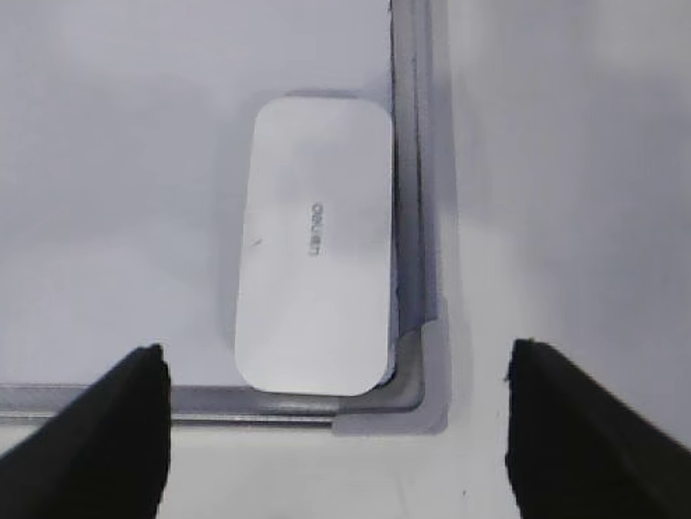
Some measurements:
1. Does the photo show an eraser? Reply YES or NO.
YES.
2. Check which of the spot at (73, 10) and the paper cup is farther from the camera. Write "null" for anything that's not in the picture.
null
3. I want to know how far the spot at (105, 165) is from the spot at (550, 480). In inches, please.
11.0
